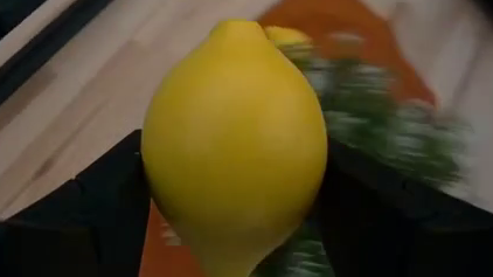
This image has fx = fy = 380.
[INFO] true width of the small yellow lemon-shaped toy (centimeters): 4.6
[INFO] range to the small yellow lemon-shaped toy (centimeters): 7.9
